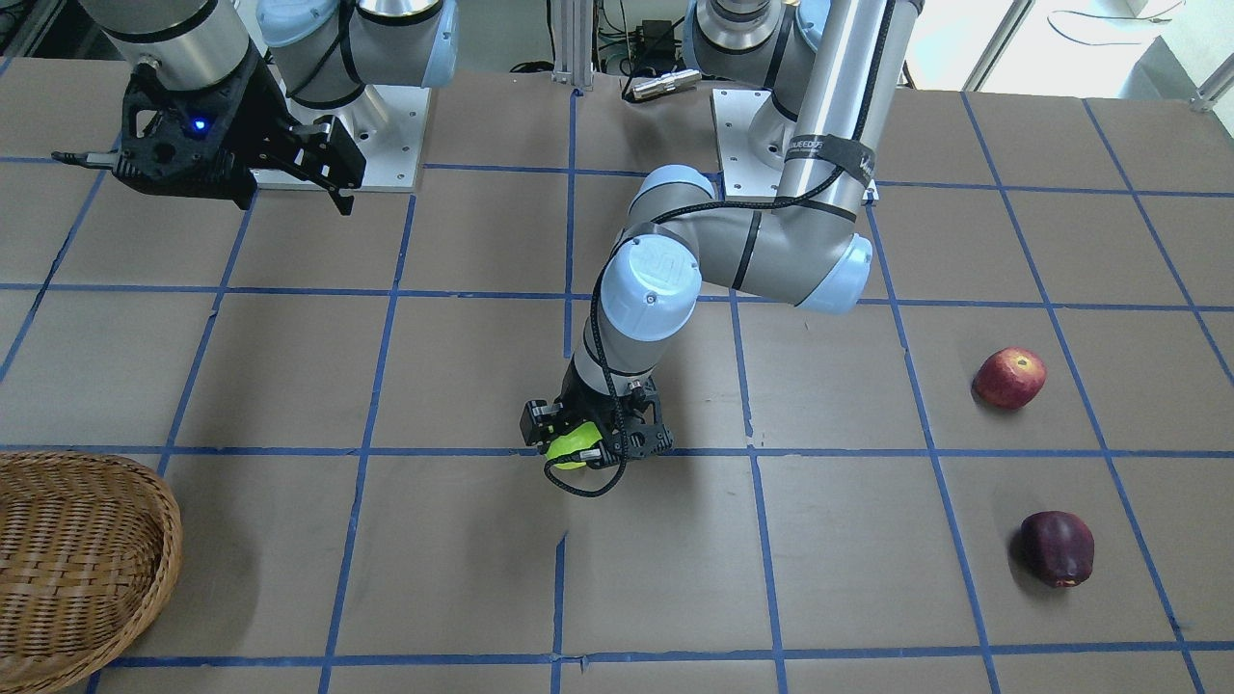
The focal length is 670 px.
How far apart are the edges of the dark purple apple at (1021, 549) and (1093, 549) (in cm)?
7.0
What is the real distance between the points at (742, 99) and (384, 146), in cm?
61.3
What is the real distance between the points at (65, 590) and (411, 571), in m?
0.362
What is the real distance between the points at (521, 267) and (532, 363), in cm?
16.5
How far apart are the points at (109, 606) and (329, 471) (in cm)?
25.2
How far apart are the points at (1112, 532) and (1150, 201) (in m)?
0.614
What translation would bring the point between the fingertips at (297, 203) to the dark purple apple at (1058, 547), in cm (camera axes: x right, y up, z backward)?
78.7, -35.5, -14.7
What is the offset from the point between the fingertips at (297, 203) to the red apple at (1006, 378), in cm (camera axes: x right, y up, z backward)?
79.5, -16.9, -26.0
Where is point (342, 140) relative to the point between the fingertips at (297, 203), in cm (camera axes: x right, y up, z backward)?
7.2, 3.4, 7.5
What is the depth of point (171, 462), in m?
0.823
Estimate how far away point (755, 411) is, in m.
0.898
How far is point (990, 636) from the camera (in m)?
0.767
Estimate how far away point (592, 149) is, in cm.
111.7
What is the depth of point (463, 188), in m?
1.060
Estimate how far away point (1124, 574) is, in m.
0.809
